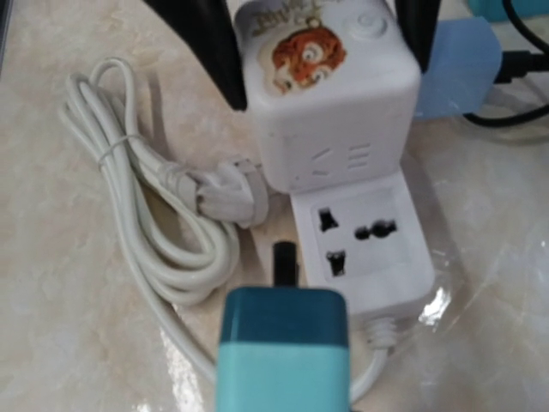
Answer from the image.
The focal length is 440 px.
Operator: How far back from the lens is the spot at (459, 394)?
Robot: 16.4 cm
Operator: Between the spot at (232, 175) and the spot at (436, 201), what's the distance?
Robot: 9.7 cm
Operator: Please verify whether the lens is less than 10 cm from the spot at (440, 265). (Y/N)
Robot: N
Operator: How far into the scene is the spot at (156, 240), counting from the camera?
Robot: 20.5 cm
Operator: Given the spot at (232, 175) and the spot at (283, 308), return the one closer to the camera.
Robot: the spot at (283, 308)
Operator: Is the spot at (403, 285) at less than 40 cm from the camera? (Y/N)
Robot: Y
Operator: Is the separation between the spot at (436, 201) and the camera under 50 cm? (Y/N)
Robot: Y
Operator: distance from the spot at (283, 308) to the spot at (403, 285)?
Robot: 8.7 cm
